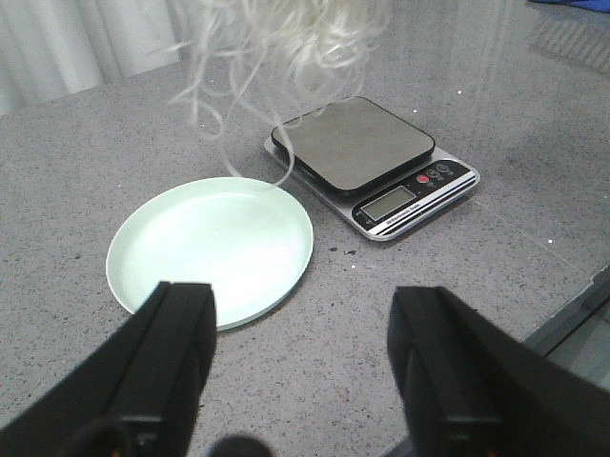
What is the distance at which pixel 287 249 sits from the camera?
0.43m

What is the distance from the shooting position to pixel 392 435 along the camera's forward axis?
31.2 cm

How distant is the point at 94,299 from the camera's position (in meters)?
0.41

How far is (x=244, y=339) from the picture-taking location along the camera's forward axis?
37.0 centimetres

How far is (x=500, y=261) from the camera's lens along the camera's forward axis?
41.7 centimetres

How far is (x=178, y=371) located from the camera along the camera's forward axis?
82 millimetres

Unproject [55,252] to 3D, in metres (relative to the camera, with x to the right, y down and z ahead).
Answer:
(-0.239, 0.043, 0.451)

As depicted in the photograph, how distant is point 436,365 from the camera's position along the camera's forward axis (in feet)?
0.28

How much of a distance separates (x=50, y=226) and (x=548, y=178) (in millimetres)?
519

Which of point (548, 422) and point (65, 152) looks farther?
point (65, 152)

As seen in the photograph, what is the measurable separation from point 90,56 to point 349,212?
0.49 m

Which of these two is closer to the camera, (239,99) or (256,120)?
(256,120)

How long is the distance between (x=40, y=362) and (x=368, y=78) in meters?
0.54

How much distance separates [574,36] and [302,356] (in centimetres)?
70.0

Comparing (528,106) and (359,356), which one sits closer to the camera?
(359,356)

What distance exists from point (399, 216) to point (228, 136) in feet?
0.85

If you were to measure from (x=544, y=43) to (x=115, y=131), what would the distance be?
2.144ft

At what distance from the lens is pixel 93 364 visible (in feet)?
0.27

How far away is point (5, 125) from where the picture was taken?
0.64 metres

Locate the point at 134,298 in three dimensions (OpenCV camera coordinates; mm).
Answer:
(-142, 76, 390)

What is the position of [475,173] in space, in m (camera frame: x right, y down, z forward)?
(0.172, -0.034, 0.476)

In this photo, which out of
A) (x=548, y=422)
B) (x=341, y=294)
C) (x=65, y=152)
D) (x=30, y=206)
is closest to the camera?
(x=548, y=422)

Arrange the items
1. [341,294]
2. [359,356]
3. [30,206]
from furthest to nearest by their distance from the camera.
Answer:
[30,206]
[341,294]
[359,356]
